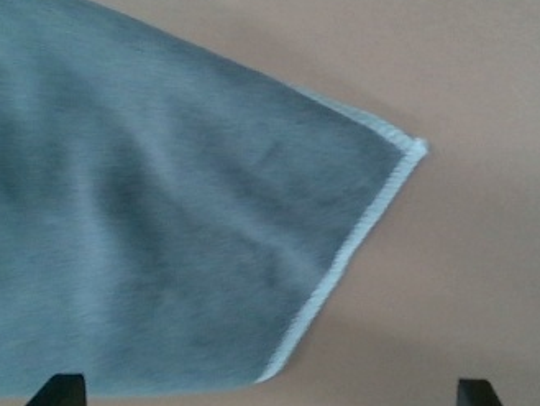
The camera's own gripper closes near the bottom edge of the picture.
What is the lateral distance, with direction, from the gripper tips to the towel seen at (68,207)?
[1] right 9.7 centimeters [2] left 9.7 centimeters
[2]

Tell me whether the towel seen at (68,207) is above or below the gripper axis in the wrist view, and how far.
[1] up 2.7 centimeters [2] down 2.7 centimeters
[1]

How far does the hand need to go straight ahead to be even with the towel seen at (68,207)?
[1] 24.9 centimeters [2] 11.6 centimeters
[2]

